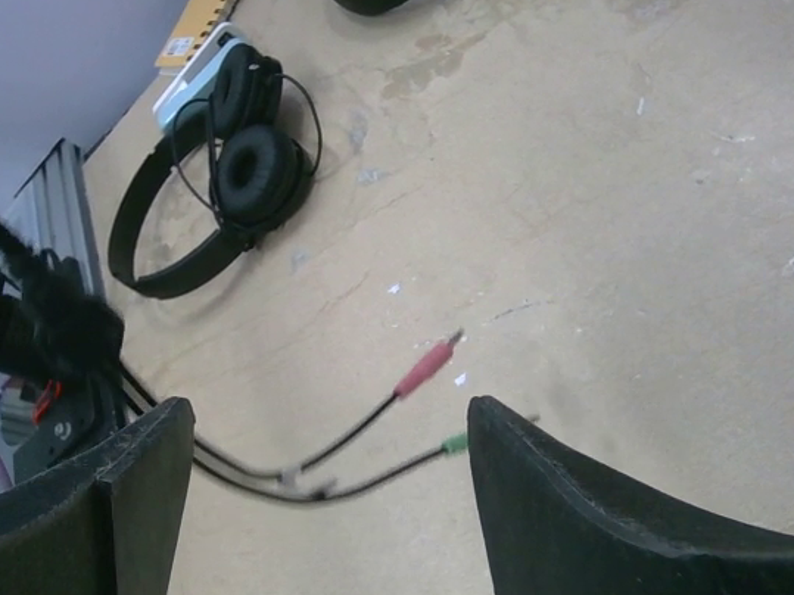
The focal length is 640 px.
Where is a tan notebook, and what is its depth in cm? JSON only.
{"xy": [212, 8], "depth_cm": 59.1}
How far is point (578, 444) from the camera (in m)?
0.273
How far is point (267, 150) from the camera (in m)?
0.414
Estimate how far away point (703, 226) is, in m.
0.269
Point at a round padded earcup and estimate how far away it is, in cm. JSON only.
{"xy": [257, 168], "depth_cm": 41.6}
